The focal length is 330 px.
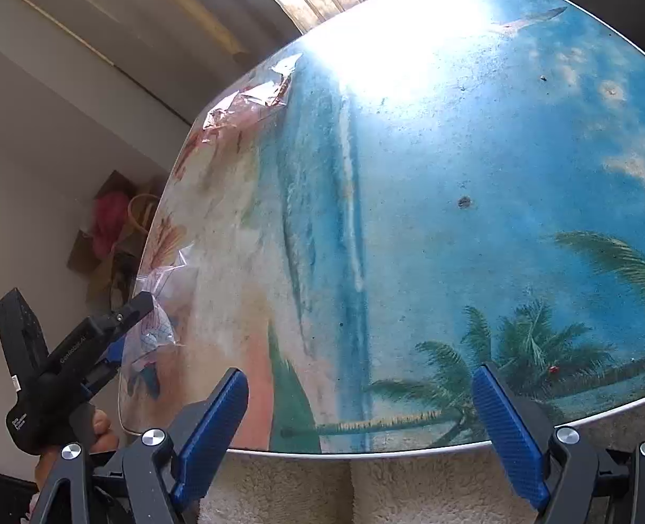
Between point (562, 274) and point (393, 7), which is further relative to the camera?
point (393, 7)

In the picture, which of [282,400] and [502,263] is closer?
[502,263]

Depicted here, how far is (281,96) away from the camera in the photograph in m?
0.33

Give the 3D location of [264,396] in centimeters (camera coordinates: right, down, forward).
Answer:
(-3.6, 8.0, 18.0)

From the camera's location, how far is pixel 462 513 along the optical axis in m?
0.10

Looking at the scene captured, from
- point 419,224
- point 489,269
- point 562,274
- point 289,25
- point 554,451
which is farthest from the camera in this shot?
point 289,25

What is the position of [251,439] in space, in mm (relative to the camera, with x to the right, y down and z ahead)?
(-46, 106, 174)

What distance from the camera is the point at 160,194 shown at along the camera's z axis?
1.13 meters

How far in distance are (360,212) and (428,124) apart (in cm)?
7.7

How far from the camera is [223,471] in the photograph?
7.98 inches

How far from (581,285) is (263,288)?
0.616 feet

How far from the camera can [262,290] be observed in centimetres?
21.9

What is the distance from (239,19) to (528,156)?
3.627 feet

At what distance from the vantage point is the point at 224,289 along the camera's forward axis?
24.7 cm

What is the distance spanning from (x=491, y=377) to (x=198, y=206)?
33.9cm

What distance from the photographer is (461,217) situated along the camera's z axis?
0.505 feet

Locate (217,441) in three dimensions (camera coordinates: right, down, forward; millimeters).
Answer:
(-33, 52, 82)

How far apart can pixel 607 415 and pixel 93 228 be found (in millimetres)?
1550

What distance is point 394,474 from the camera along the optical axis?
0.420ft

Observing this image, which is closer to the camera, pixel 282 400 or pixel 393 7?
pixel 282 400

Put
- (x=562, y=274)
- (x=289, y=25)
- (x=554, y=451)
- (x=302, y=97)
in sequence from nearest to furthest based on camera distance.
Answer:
(x=554, y=451) < (x=562, y=274) < (x=302, y=97) < (x=289, y=25)

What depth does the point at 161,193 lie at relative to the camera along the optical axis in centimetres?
112.9

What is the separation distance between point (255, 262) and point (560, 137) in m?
0.22
